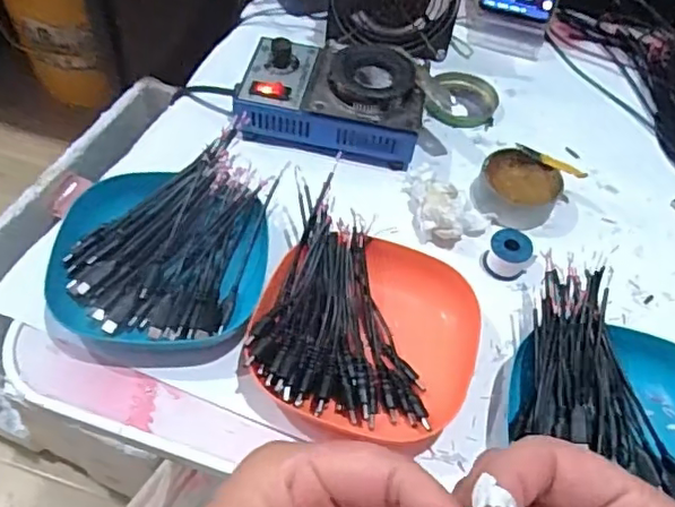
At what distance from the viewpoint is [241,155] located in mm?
541

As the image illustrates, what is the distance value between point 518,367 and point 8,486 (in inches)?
28.77

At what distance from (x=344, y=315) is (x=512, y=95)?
0.306 meters

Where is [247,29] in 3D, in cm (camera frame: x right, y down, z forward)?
(-8.8, -21.7, 63.2)

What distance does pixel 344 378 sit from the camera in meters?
0.398

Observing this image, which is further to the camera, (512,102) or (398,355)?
(512,102)

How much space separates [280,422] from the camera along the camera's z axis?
392mm

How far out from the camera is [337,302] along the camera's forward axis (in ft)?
1.384

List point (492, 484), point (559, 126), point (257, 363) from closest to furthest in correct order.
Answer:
1. point (492, 484)
2. point (257, 363)
3. point (559, 126)

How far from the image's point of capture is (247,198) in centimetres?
46.4

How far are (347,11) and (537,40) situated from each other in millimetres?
197

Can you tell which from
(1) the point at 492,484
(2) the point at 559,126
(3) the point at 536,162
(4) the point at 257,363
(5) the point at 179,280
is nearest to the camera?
(1) the point at 492,484

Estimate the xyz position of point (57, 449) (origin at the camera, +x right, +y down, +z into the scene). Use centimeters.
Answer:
(-36.2, 25.4, 84.1)

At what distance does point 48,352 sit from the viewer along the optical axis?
0.409 meters

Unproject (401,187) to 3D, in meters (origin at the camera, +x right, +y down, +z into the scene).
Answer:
(0.052, -0.054, 0.527)

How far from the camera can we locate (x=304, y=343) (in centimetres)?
40.0

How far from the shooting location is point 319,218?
1.467 feet

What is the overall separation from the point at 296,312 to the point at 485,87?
0.315m

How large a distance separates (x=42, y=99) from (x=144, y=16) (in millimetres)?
496

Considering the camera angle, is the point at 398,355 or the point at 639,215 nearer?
the point at 398,355

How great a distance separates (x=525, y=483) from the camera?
0.656 feet

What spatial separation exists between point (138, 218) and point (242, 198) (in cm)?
7.3

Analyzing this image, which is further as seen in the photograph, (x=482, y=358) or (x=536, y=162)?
(x=536, y=162)
